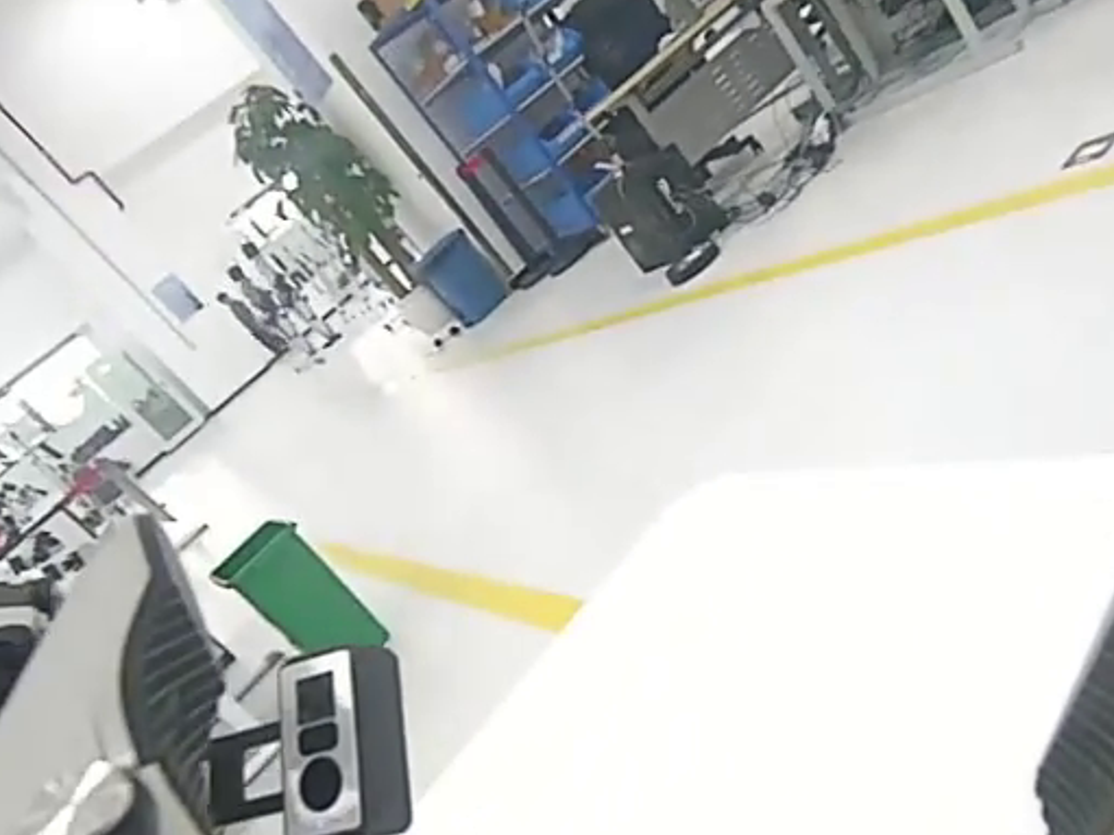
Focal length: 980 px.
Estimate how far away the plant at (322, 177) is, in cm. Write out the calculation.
Real span ≈ 140.1 cm
Edge pixels: (237, 98), (409, 259)
Span in pixels = √((409 - 237)² + (259 - 98)²) = 236 px
Distance from the camera = focal length × real span / span in pixels = 980 × 140.1 / 236 = 581.8 cm
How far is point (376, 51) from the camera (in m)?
4.883
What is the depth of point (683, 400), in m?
2.957
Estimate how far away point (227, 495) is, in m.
5.739
